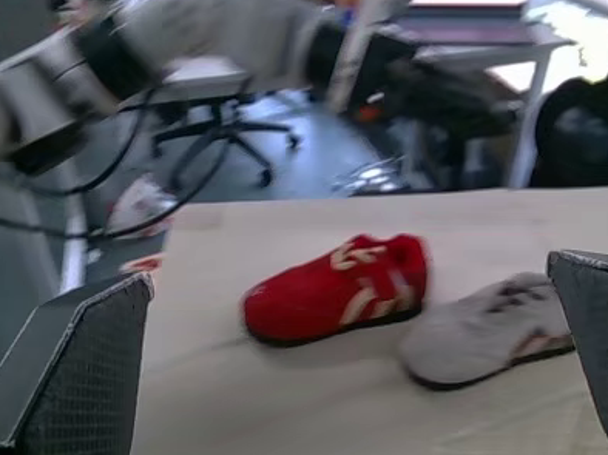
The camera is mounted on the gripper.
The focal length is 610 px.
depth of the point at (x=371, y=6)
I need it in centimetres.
Roughly 40.3 cm from the viewpoint.
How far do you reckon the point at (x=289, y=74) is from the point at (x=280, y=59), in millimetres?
approx 14 mm
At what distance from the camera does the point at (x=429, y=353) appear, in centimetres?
Approximately 44.6 cm.
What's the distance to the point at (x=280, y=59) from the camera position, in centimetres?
It's about 43.7 cm away.
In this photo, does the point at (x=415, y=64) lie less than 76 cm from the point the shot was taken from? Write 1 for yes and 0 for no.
1
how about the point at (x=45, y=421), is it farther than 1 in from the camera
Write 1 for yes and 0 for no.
1
